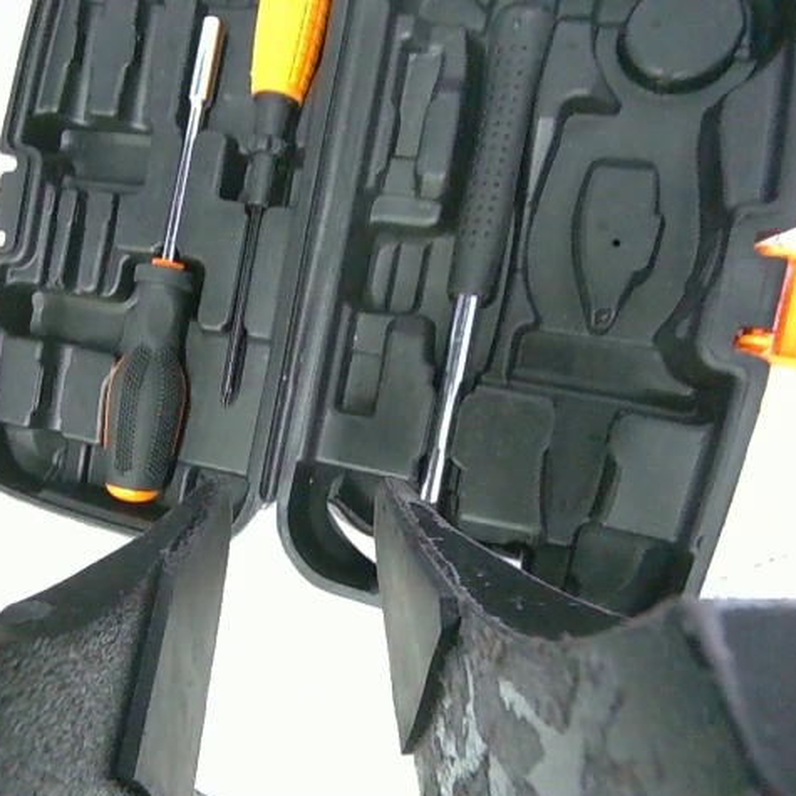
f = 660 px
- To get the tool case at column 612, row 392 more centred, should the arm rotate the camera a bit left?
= no
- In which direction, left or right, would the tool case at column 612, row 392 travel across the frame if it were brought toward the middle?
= left
